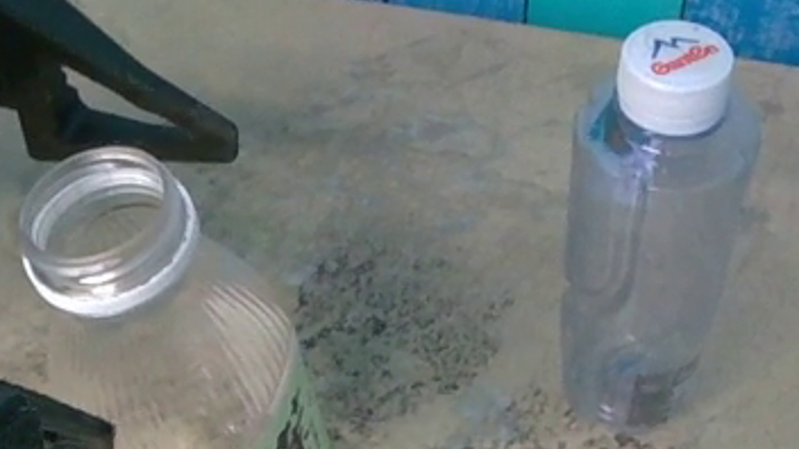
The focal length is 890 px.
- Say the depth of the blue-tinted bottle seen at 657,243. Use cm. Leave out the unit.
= 27.1
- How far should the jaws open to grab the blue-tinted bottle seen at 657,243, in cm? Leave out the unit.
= 5.3
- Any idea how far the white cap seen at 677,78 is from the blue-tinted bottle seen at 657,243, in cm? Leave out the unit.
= 5.6
